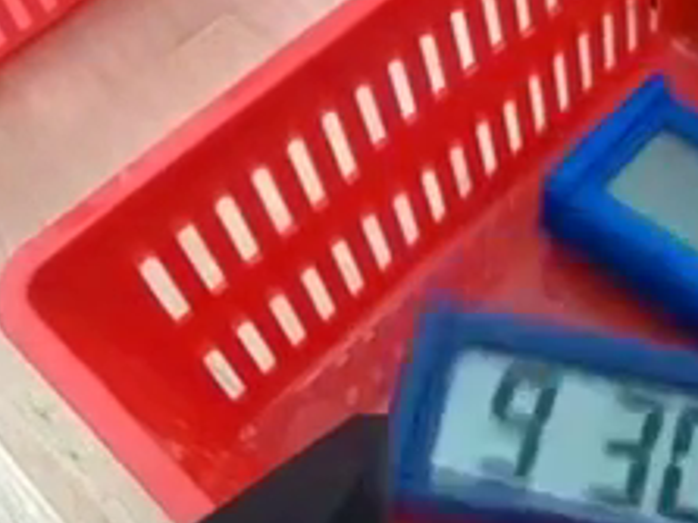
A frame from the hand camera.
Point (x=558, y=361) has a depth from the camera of 159 mm.
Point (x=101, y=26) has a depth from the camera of 236 mm.
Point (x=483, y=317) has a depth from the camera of 164 mm.
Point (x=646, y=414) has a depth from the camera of 152 mm.
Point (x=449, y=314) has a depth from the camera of 166 mm.
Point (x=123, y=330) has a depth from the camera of 146 mm.
